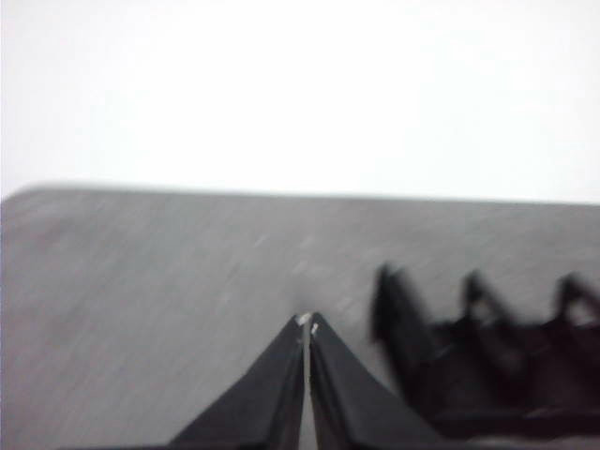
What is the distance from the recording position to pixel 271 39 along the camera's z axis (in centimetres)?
63.0

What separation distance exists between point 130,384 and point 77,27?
525 millimetres

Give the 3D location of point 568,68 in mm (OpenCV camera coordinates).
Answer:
(414, -248, 677)

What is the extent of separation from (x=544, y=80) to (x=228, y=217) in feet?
1.786

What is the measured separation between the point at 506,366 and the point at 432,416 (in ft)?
0.283

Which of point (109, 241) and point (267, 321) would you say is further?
point (109, 241)

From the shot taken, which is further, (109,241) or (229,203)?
(229,203)

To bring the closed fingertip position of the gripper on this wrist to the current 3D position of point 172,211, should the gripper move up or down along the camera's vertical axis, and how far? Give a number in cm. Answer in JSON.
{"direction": "up", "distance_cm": 5.1}

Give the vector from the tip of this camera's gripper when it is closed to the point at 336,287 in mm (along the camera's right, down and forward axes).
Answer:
(32, 40, 352)

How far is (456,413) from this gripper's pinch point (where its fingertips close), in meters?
0.218

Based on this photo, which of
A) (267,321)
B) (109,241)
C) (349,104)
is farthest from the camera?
(349,104)

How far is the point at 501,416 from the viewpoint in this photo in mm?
296

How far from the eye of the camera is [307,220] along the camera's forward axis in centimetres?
64.3

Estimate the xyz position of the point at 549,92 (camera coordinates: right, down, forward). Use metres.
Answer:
(0.392, -0.215, 0.691)

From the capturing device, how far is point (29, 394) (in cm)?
31.2

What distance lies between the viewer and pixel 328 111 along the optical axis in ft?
2.233

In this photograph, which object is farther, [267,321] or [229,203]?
[229,203]

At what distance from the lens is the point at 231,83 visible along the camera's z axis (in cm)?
65.2

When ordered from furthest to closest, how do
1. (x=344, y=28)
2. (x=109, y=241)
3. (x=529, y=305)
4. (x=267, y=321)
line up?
(x=344, y=28) > (x=109, y=241) > (x=529, y=305) > (x=267, y=321)

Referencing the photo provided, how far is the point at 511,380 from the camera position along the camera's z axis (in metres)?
0.325

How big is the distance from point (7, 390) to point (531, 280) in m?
0.539

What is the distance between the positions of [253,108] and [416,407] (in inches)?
20.37

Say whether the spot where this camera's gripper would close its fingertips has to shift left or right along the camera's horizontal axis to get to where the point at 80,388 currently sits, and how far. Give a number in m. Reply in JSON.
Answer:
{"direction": "left", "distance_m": 0.171}

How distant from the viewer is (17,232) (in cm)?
54.6

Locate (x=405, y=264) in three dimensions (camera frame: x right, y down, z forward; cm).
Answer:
(12.4, 5.0, 53.5)

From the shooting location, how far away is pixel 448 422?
29.0 centimetres

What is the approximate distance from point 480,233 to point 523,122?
0.219m
